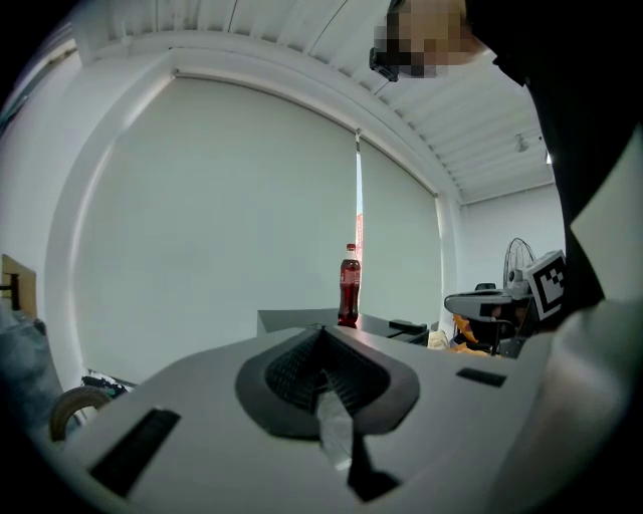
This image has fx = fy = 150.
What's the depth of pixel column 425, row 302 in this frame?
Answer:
Roughly 1523 millimeters.
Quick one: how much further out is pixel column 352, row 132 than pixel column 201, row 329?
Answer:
Roughly 614 millimeters.
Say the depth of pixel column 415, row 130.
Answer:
Roughly 1321 millimeters.
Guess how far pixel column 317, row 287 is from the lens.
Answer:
Roughly 867 millimeters.
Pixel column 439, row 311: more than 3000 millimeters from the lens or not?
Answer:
Nope.
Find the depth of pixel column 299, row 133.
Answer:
Roughly 895 millimeters.
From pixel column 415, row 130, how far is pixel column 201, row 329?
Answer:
Roughly 2601 millimeters.
